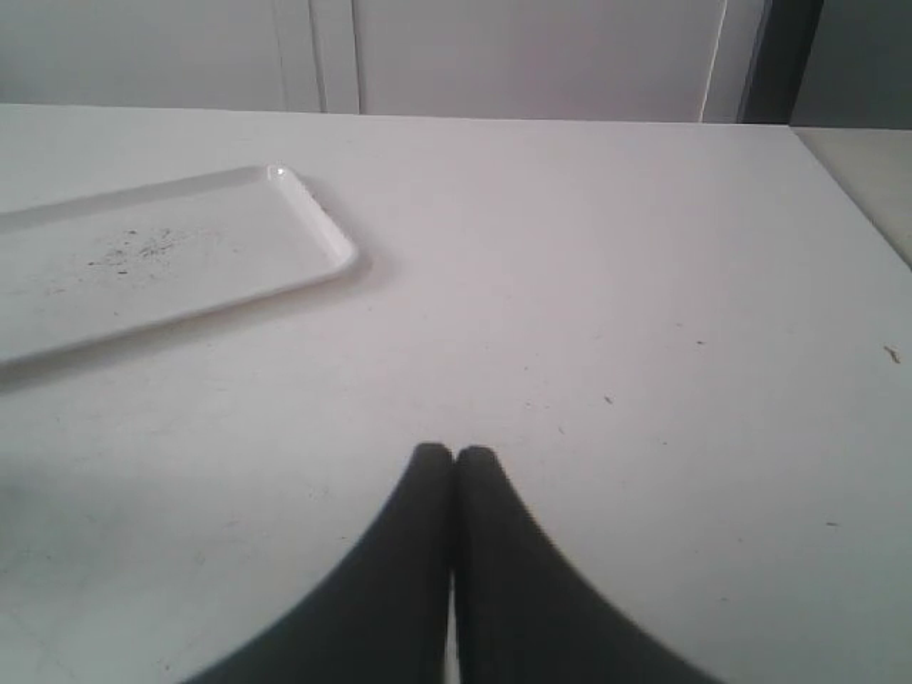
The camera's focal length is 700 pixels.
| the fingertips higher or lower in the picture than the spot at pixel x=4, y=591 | higher |
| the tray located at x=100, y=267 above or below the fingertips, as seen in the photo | above |
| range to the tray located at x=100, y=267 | 478 millimeters |
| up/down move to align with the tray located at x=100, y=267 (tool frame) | 66 millimeters down |
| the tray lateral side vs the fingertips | left |
